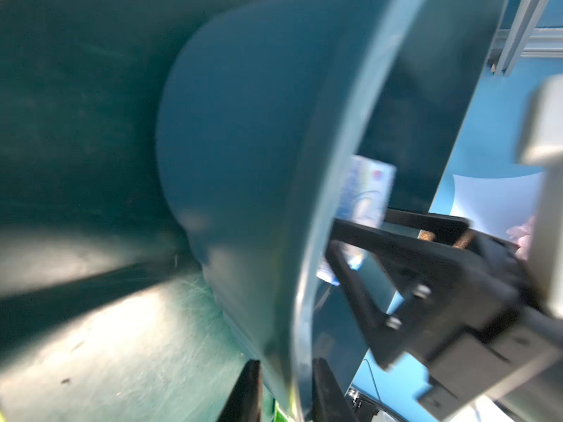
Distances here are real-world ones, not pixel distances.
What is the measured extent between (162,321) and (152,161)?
65 millimetres

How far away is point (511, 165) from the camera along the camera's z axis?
0.553 metres

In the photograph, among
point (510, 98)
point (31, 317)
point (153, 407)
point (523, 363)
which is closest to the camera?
point (31, 317)

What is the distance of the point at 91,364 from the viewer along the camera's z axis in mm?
83

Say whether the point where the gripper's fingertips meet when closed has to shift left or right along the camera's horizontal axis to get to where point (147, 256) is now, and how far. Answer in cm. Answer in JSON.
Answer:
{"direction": "left", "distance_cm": 5.2}

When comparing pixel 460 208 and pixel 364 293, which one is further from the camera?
pixel 460 208

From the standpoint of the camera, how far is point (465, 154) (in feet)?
1.969

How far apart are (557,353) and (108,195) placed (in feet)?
0.568

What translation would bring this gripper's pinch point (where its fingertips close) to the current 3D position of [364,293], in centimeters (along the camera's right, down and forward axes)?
(4.1, -1.5, 3.1)

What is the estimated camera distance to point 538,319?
91mm

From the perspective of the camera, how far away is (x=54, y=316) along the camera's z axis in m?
0.070

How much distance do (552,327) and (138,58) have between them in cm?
17.3

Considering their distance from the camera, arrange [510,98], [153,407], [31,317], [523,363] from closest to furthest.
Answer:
1. [31,317]
2. [523,363]
3. [153,407]
4. [510,98]

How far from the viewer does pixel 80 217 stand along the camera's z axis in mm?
68

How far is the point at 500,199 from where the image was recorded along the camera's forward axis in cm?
56.7

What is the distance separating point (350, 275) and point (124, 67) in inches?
4.78

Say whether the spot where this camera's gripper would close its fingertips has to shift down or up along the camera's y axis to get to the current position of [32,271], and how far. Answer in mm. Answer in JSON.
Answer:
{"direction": "up", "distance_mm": 41}

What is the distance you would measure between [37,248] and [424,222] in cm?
19.6

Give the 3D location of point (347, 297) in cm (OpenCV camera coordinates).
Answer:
(3.6, 4.4, 12.4)

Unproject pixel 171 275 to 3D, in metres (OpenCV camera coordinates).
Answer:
(-0.046, 0.026, 0.099)

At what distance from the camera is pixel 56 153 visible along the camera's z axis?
0.061 m

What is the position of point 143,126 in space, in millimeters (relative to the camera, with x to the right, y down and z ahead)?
(-42, -24, 75)

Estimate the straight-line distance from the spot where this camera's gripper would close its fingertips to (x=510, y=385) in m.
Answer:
0.099

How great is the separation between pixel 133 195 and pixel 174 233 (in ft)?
0.070

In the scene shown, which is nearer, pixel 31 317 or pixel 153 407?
pixel 31 317

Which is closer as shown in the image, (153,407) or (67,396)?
(67,396)

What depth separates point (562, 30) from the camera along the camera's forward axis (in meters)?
0.478
